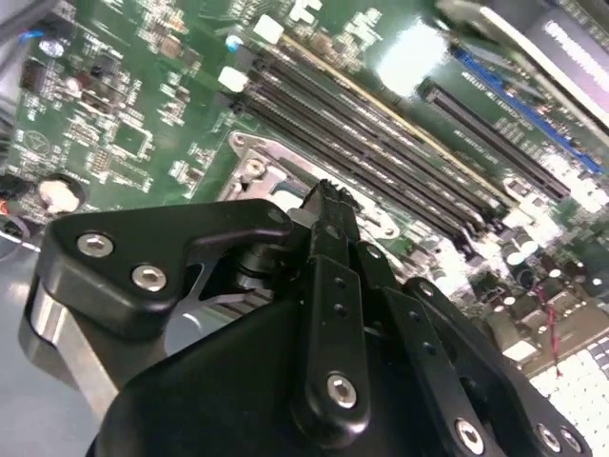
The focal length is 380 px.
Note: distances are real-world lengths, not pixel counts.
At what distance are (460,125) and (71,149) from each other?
0.187 meters

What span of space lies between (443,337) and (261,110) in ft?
0.396

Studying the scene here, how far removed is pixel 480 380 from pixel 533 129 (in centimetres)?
13.1

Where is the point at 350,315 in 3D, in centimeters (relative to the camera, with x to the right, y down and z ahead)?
(1.0, 1.9, 8.2)

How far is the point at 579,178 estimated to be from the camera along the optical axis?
0.186 meters

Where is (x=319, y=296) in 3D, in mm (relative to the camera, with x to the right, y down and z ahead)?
(4, 15, 83)

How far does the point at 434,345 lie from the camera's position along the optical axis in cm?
8.5

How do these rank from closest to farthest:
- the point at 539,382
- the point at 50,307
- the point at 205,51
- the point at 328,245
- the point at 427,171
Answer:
the point at 50,307 → the point at 328,245 → the point at 205,51 → the point at 427,171 → the point at 539,382

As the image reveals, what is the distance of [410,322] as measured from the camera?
9.0cm

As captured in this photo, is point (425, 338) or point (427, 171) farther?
point (427, 171)

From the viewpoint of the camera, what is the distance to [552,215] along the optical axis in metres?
0.199

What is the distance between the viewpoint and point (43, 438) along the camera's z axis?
0.290 metres

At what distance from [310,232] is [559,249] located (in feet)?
0.563

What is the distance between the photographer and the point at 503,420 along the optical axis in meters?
0.083

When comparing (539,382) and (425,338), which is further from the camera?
(539,382)

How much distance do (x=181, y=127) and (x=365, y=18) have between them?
0.095m

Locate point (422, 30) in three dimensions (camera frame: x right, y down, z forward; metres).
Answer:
(0.049, -0.080, 0.153)

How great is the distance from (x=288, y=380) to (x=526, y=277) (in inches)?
7.53

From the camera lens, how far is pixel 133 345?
0.225 feet

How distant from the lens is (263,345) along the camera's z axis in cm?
7.3

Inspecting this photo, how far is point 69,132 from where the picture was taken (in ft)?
0.601

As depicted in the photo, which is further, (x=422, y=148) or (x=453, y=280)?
(x=453, y=280)

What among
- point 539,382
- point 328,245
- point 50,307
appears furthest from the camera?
point 539,382
